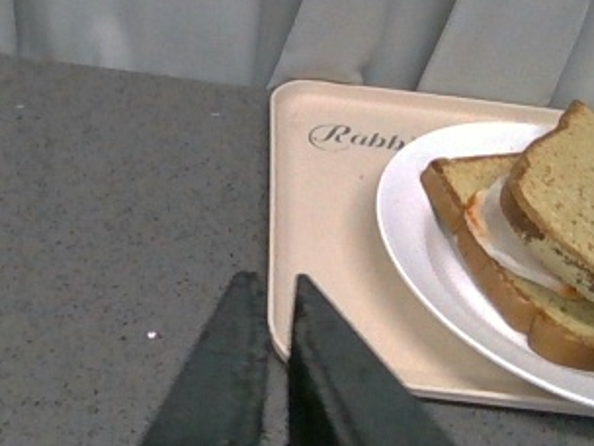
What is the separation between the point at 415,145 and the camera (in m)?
0.500

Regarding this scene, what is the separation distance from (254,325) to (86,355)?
311 millimetres

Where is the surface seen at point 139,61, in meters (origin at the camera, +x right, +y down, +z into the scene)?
(-0.119, -0.122, 0.574)

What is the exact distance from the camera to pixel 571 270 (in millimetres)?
406

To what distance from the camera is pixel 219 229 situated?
46.4cm

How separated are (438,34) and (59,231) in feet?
1.011

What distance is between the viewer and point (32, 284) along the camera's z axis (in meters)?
0.404

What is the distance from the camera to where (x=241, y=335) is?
0.085 meters

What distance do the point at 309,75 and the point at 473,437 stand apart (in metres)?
0.291

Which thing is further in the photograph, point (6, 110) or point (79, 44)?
point (79, 44)

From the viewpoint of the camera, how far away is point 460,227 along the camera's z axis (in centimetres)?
46.3

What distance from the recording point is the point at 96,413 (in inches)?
13.97

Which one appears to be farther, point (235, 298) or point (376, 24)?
point (376, 24)

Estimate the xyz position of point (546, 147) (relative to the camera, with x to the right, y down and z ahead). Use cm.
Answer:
(13.8, -4.3, 45.6)

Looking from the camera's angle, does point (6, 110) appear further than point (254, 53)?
No

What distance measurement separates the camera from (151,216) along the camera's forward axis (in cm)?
46.1

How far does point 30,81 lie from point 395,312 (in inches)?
12.21
